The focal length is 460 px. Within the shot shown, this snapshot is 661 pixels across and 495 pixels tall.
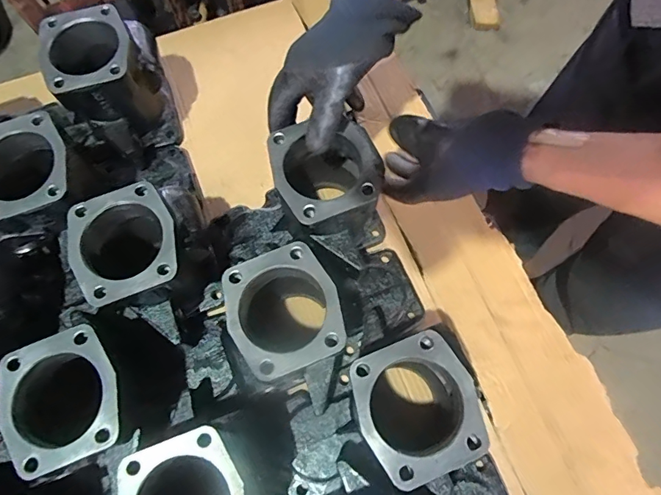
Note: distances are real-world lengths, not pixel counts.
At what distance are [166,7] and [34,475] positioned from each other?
1.268 meters

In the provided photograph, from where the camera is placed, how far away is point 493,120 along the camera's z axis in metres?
0.374

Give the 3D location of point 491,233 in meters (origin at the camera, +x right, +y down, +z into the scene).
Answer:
(0.188, -0.016, 0.537)

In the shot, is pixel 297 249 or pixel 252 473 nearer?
pixel 297 249

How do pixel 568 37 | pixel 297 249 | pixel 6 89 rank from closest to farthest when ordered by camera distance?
pixel 297 249, pixel 6 89, pixel 568 37

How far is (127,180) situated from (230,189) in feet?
0.385

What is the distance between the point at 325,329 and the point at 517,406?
0.239 metres

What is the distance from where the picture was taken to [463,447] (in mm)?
344

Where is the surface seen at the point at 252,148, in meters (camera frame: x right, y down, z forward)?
(-0.098, -0.125, 0.577)

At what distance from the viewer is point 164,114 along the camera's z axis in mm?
569

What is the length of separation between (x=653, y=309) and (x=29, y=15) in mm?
1321

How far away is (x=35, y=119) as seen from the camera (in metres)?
0.442

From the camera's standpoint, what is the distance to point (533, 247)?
89.7cm

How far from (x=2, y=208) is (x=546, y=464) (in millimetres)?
571

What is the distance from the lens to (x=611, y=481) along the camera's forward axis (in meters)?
0.453

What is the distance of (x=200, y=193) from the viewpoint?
1.830 feet

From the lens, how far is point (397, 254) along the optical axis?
0.526 m

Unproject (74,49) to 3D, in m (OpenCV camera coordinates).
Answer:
(-0.273, -0.211, 0.489)

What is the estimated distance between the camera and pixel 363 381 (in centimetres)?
36.2

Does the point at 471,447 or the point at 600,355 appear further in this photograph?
the point at 600,355

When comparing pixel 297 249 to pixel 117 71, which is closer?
pixel 297 249

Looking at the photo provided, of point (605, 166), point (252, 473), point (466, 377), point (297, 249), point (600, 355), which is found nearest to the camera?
point (605, 166)

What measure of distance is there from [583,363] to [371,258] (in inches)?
9.96
